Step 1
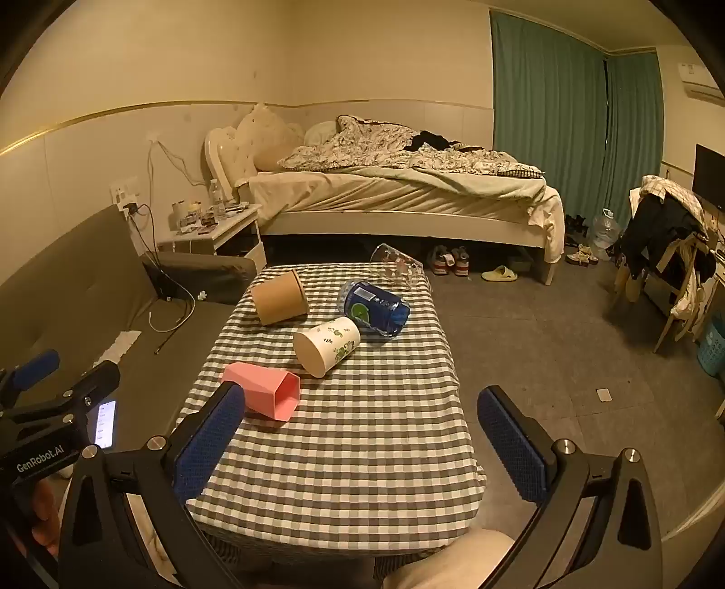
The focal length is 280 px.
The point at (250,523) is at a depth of 21.3 cm.
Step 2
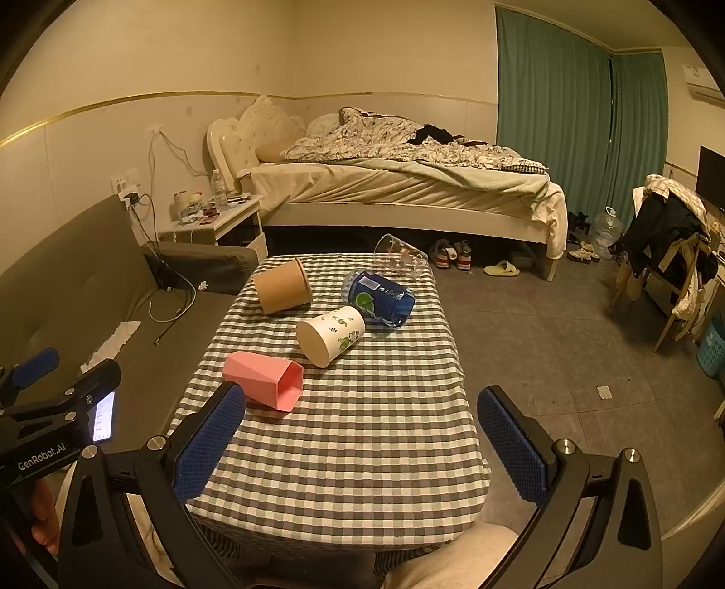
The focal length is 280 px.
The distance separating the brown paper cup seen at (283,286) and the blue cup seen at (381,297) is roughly 16.1 cm.
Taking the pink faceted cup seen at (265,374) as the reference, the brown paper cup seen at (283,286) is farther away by 14.4 cm.
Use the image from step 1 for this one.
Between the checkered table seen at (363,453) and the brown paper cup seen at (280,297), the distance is 28.4 cm.
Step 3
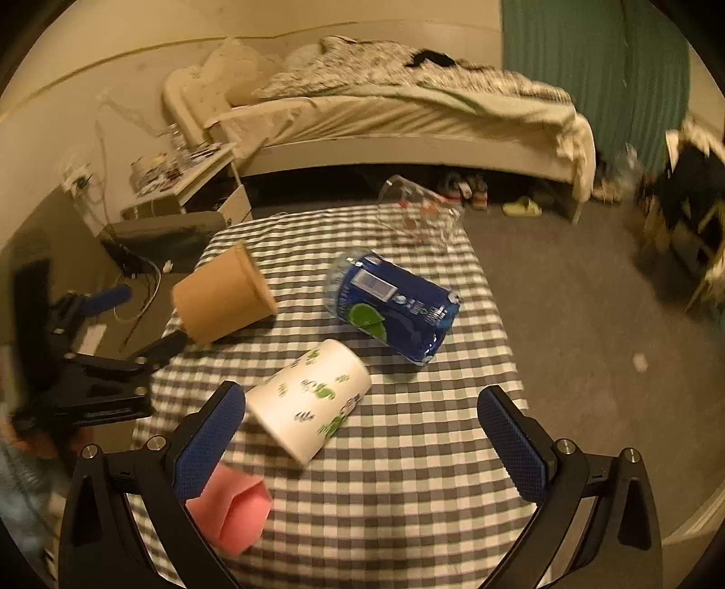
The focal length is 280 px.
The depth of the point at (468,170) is 129.7 cm.
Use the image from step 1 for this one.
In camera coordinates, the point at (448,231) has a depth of 144.0 cm.
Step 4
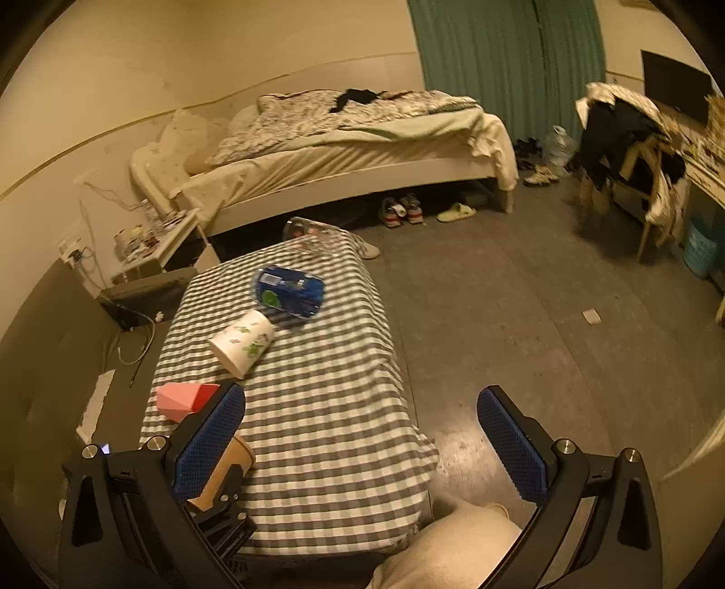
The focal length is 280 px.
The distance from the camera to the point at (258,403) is 32.6 cm.
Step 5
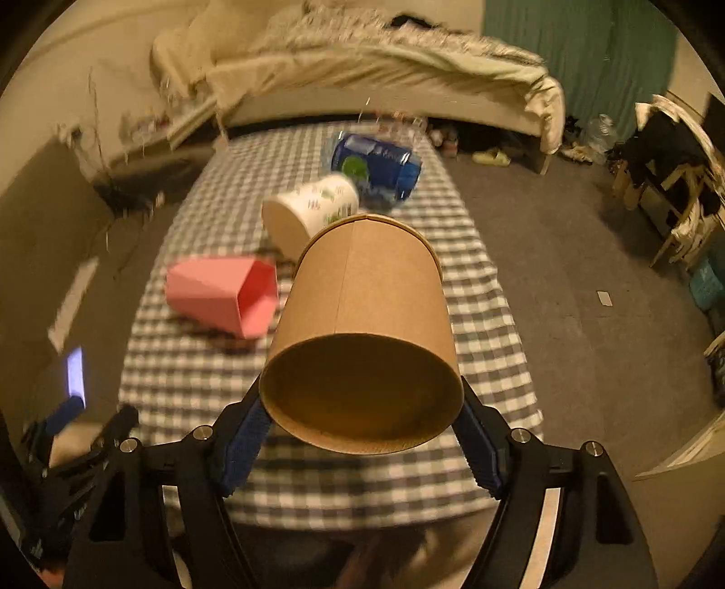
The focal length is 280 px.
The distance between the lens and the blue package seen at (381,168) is 27.9 cm.
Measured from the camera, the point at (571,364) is 71.4 cm away.
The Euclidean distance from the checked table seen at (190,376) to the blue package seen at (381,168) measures 28.3 cm.
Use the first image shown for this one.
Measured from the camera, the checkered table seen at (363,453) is 29.4 cm away.
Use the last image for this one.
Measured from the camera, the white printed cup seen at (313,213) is 23.0 cm away.
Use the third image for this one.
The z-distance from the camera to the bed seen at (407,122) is 100.2 cm.
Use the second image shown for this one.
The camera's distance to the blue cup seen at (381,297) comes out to 42.8 cm.
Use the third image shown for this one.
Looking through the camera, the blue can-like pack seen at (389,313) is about 21.2 cm away.
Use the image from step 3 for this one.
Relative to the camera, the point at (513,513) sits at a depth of 14.4 cm.
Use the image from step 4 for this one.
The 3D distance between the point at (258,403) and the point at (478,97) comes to 329.3 cm.
